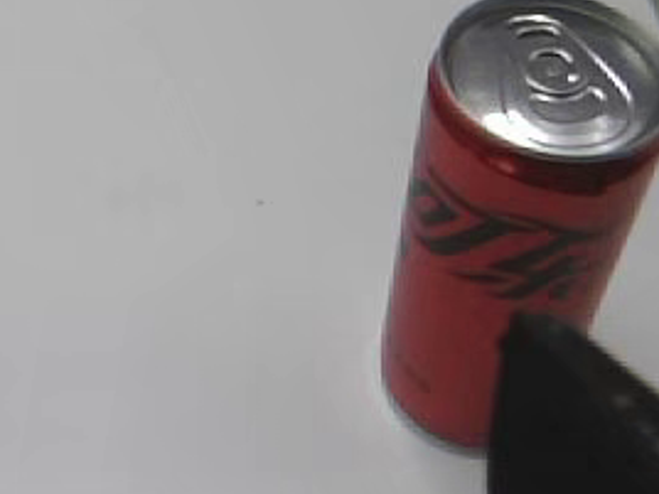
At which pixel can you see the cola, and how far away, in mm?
(517, 222), 288 mm
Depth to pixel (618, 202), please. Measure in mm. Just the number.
283
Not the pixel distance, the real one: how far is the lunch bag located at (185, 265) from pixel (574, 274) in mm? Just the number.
not visible
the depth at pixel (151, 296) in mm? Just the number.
404
